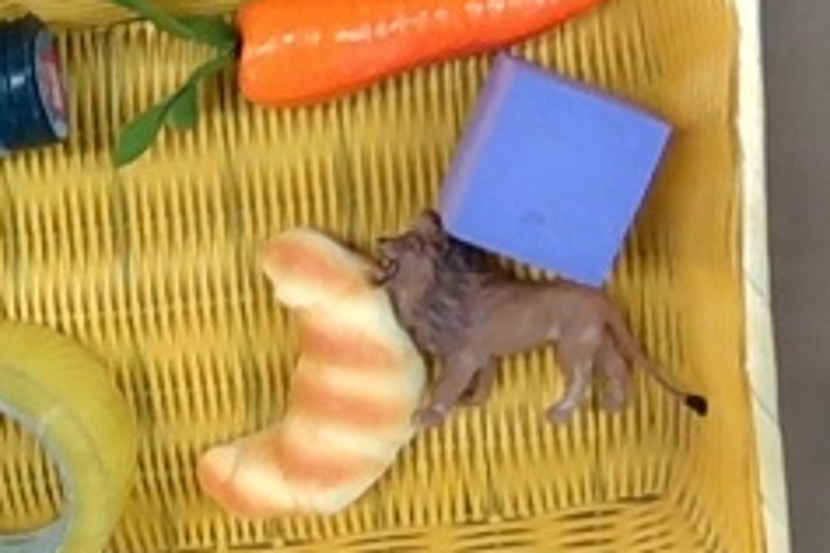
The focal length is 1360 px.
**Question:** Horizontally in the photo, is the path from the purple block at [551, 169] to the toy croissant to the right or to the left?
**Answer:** left

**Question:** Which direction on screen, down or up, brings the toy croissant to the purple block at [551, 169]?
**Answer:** up

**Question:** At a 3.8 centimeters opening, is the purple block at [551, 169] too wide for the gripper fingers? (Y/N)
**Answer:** Y

